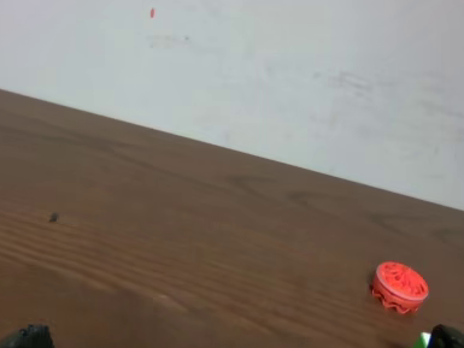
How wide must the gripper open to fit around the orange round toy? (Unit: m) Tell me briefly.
0.050 metres
